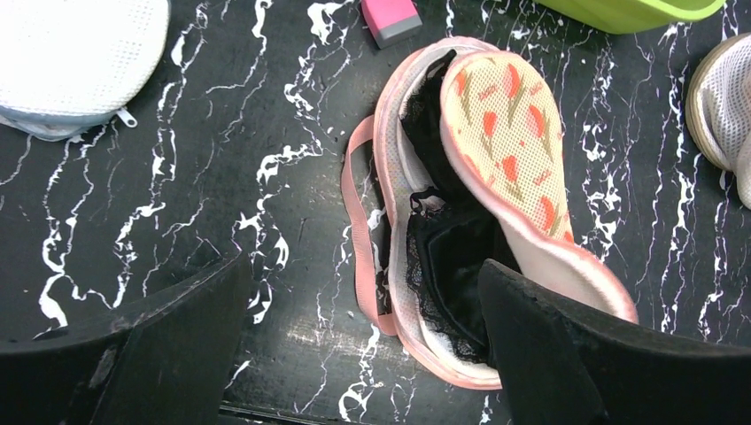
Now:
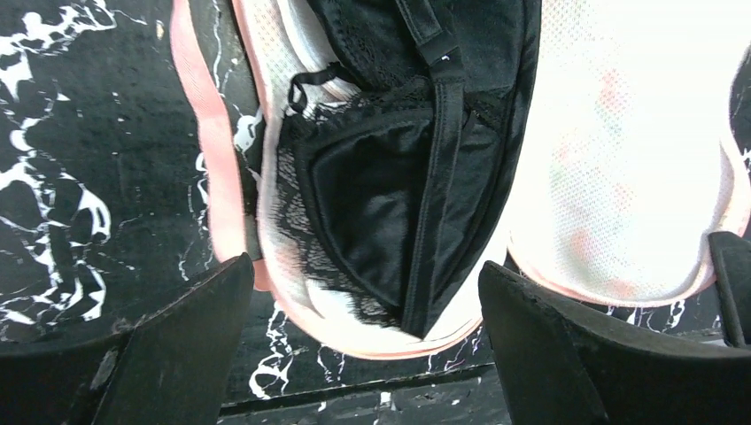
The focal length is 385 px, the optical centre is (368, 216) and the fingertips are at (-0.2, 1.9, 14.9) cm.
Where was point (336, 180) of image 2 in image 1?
[439, 254]
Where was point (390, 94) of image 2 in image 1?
[465, 202]
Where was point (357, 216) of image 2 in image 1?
[451, 280]
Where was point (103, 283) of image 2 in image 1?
[271, 297]
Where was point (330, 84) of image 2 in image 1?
[429, 199]
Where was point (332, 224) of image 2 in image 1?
[438, 283]
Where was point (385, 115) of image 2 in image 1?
[466, 213]
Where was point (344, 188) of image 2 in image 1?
[443, 260]
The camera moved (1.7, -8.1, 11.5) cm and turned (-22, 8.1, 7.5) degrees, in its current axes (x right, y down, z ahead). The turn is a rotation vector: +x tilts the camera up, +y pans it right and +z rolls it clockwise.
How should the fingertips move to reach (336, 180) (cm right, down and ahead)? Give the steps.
Match in image 1: (439, 254)
Lens distortion: small
With the camera's turn undone = (439, 254) rotated by (22, -8.1, -7.5) degrees = (379, 97)
Shift in y = 97 - 180 = -83 px
Pixels from centre = 97 - 216 = -119 px
Depth = (focal length · move down - pixels from centre · move ahead) / shift = (385 · (-8.1) - (-119) · 11.5) / (-83) = (-3118.5 - (-1368.5)) / (-83) = -1750 / (-83) = 21.1 cm
Right of the camera = (x - centre x) · depth / focal length = (336 - 368) · 21.1 / 385 = -1.8 cm
Down from the camera = (y - centre y) · depth / focal length = (180 - 216) · 21.1 / 385 = -2.0 cm
From the fingertips = (right, down, depth) - fingertips = (-1.8, -2.0, 21.1) - (-0.2, 1.9, 14.9) = (-1.6, -3.9, 6.2) cm
If I closed now, would that point be between the fingertips? no
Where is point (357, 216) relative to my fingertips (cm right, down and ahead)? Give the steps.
Match in image 1: (451, 280)
Lens distortion: small
With the camera's turn undone = (451, 280) rotated by (22, -8.1, -7.5) degrees = (393, 123)
Shift in y = 123 - 216 = -93 px
Pixels from centre = 123 - 216 = -93 px
Depth = (focal length · move down - pixels from centre · move ahead) / shift = (385 · (-8.1) - (-93) · 11.5) / (-93) = (-3118.5 - (-1069.5)) / (-93) = -2049 / (-93) = 22.0 cm
Right of the camera = (x - centre x) · depth / focal length = (357 - 368) · 22.0 / 385 = -0.6 cm
Down from the camera = (y - centre y) · depth / focal length = (216 - 216) · 22.0 / 385 = 0.0 cm
From the fingertips = (right, down, depth) - fingertips = (-0.6, 0.0, 22.0) - (-0.2, 1.9, 14.9) = (-0.4, -1.9, 7.1) cm
If I closed now, would that point be between the fingertips? no
